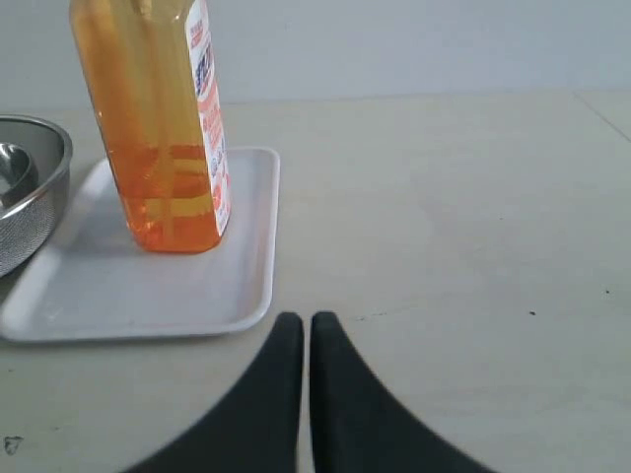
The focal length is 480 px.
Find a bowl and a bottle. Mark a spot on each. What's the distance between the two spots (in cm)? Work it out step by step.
Bowl: pixel (32, 217), depth: about 35.6 cm
Bottle: pixel (145, 49), depth: about 31.4 cm
Offset across the image: about 14.5 cm
Depth offset = 35.6 - 31.4 = 4.2 cm
Straight-line distance = sqrt(offset across the image^2 + depth offset^2) = sqrt(14.5^2 + 4.2^2) = 15.1 cm
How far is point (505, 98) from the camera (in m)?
0.659
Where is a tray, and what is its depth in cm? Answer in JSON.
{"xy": [91, 286], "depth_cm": 38.2}
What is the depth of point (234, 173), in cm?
51.8
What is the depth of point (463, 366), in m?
0.311
